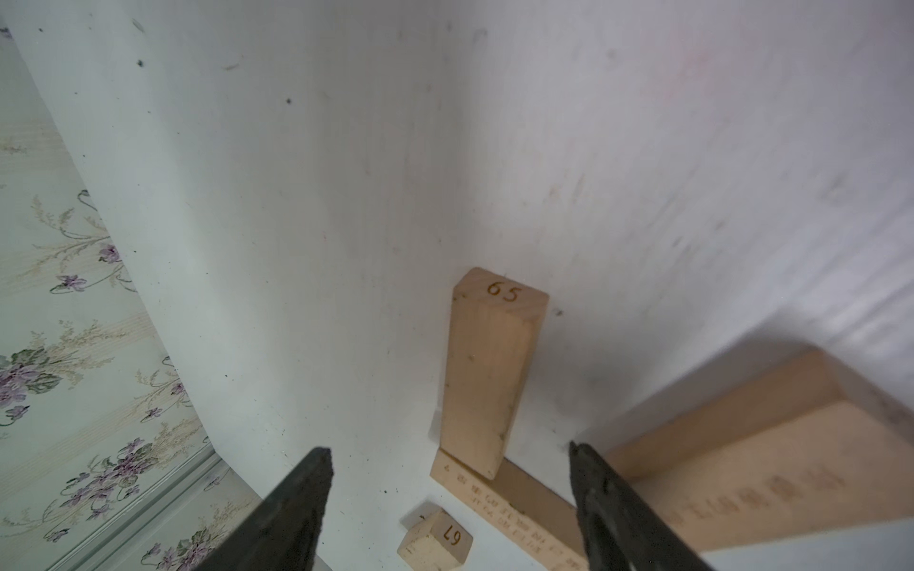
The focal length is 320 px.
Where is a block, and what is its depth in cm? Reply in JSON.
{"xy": [496, 308], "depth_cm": 8.4}
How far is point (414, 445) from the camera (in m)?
0.172
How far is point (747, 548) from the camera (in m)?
0.095
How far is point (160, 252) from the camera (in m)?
0.247
